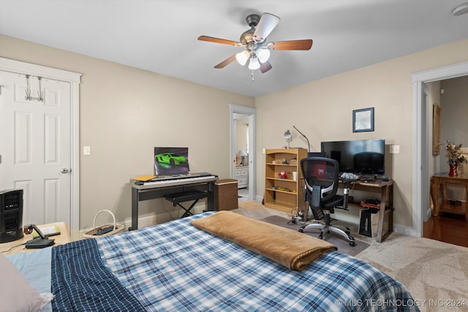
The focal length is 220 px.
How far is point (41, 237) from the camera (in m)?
1.490
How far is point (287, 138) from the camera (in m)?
4.227
